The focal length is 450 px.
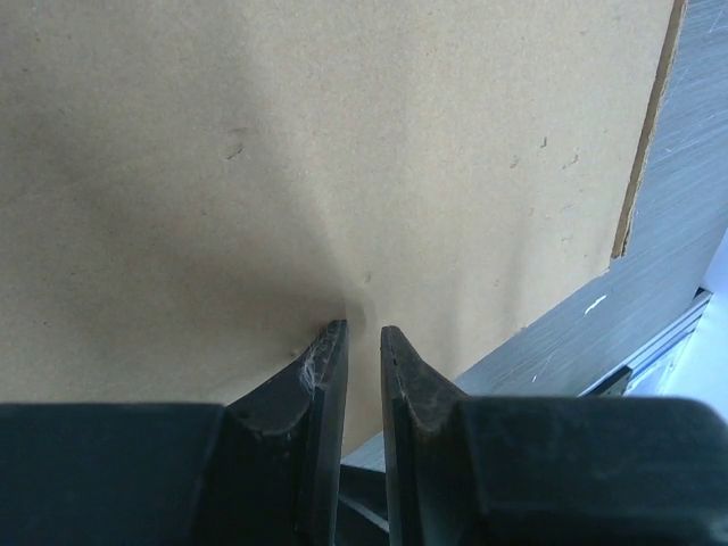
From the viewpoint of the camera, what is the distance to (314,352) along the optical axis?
0.113 meters

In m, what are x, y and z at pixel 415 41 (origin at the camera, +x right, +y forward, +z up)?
(0.016, 0.137, 0.072)

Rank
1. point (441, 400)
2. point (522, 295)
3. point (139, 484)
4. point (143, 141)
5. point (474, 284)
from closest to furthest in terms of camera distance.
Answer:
point (139, 484), point (441, 400), point (143, 141), point (474, 284), point (522, 295)

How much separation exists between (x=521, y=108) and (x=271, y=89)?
112 mm

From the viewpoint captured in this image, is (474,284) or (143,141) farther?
(474,284)

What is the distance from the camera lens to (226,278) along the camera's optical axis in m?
0.126

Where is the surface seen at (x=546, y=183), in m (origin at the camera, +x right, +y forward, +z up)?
(0.088, 0.214, 0.044)

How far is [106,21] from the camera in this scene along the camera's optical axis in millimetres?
91

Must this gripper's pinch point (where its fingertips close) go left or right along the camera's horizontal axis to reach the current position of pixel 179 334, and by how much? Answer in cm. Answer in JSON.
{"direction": "left", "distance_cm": 4.9}

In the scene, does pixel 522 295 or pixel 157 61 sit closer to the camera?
pixel 157 61

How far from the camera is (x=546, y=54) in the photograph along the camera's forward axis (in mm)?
175

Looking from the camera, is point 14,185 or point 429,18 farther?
point 429,18

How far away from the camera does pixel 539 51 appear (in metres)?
0.172

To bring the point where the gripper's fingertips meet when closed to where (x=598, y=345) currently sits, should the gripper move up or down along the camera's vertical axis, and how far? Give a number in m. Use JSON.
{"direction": "down", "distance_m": 0.058}

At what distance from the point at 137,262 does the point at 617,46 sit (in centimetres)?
22.1

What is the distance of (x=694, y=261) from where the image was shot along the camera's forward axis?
20.81 inches

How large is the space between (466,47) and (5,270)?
14.7 cm

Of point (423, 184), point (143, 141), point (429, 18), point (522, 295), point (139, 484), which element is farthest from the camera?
point (522, 295)

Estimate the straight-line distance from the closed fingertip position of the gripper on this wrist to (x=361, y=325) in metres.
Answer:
0.018

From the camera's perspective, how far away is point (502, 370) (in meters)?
0.368

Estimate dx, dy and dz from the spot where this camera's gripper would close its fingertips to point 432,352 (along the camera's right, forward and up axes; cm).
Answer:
(3.3, 5.1, -1.8)

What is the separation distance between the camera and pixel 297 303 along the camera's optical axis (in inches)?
5.67

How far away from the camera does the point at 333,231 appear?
0.146m

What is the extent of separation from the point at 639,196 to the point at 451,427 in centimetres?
39.4

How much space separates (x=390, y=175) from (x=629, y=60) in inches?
6.00

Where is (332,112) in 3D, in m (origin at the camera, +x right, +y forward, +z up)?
(-0.009, 0.130, 0.048)
